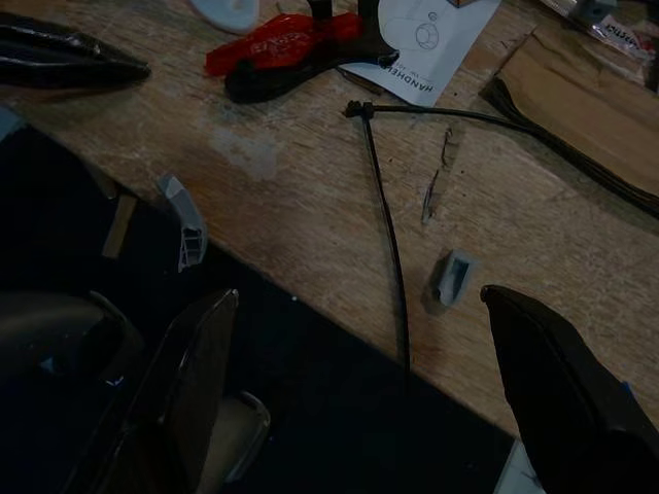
| distance between the small grey clip @ column 451, row 278 and pixel column 437, row 308 | 12 mm |
| distance between pixel column 630, row 273 and pixel column 358, row 262 | 101 mm |
| distance between pixel column 220, row 228 and pixel column 411, row 42 | 114 mm |
| distance between pixel column 574, row 62 and pixel column 370, row 160 | 94 mm |
